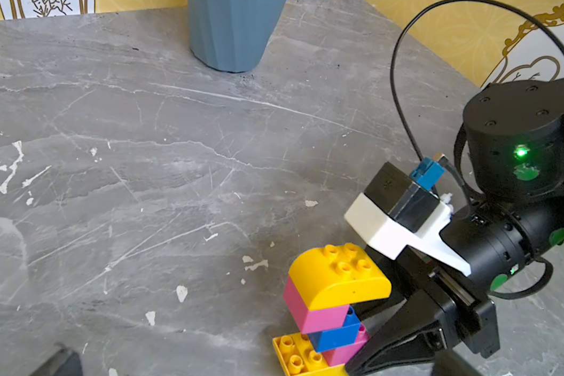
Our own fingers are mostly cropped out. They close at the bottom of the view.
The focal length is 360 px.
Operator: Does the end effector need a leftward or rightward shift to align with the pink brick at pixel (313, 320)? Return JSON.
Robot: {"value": "right"}
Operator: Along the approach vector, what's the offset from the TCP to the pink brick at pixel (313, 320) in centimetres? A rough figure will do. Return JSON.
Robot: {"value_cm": 9}
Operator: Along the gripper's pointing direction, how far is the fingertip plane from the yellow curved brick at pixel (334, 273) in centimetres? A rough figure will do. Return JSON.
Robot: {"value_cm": 10}
